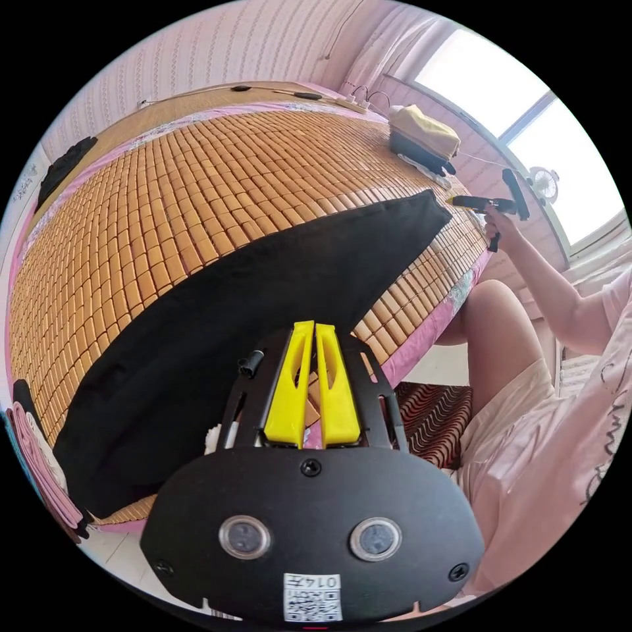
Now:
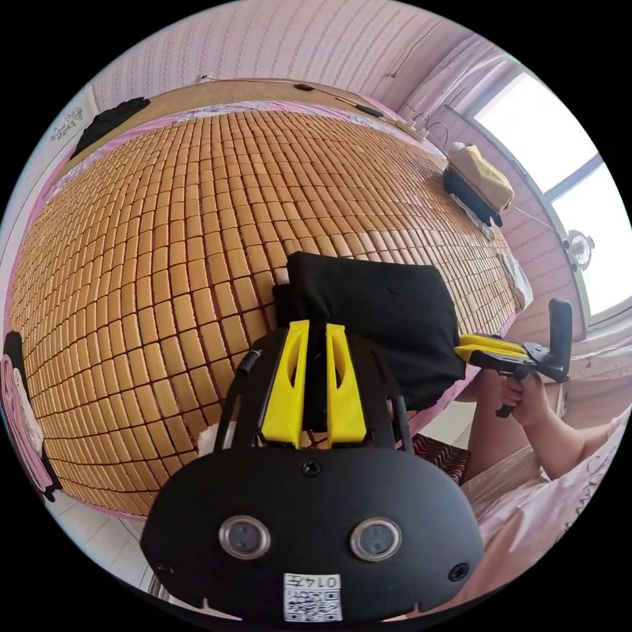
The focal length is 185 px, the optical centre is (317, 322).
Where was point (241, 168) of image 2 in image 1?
[195, 175]
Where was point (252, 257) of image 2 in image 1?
[218, 243]
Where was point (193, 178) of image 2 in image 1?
[155, 194]
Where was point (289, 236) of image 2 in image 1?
[246, 219]
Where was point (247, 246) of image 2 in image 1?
[212, 235]
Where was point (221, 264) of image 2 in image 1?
[193, 254]
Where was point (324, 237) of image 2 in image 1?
[277, 213]
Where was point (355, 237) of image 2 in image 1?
[305, 207]
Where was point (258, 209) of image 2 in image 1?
[216, 204]
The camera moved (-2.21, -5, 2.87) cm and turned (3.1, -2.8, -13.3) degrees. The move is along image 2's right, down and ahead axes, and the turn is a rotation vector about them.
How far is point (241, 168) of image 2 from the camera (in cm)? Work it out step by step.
Same point in image 1: (195, 175)
Lens distortion: too large to triangulate
Depth by eye ≈ 25.6 cm
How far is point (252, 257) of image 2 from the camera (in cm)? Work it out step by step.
Same point in image 1: (218, 243)
Lens distortion: too large to triangulate
Depth by eye ≈ 21.9 cm
